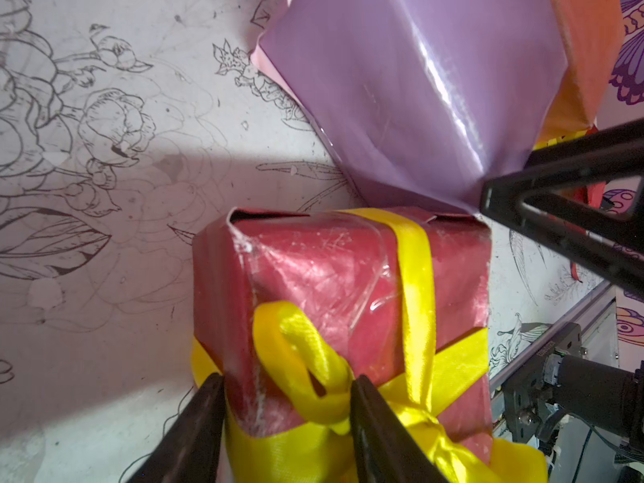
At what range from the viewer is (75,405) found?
0.340 feet

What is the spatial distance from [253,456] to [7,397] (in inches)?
4.10

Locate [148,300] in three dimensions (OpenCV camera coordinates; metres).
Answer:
(-0.082, 0.026, 0.119)

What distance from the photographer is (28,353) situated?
94 mm

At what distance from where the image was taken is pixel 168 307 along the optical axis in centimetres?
12.4

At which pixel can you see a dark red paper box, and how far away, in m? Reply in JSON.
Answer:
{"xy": [334, 267], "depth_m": 0.086}

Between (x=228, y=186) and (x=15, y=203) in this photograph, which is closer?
(x=15, y=203)

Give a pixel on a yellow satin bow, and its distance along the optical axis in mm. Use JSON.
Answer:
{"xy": [296, 333], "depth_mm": 71}

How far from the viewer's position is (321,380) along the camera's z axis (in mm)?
75

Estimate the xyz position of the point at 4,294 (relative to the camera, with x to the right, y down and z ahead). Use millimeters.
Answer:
(-122, 19, 89)

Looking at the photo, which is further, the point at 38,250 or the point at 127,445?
the point at 127,445

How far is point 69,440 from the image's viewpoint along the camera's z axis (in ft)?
0.34

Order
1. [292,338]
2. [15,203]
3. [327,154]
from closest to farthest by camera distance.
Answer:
[292,338]
[15,203]
[327,154]

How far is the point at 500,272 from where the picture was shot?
318mm

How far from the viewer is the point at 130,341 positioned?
0.377 ft

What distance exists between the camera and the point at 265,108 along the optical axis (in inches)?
5.97

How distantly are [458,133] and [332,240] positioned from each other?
0.253ft

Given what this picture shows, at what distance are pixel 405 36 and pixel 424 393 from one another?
0.12 meters

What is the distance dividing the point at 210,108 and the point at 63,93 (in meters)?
0.06
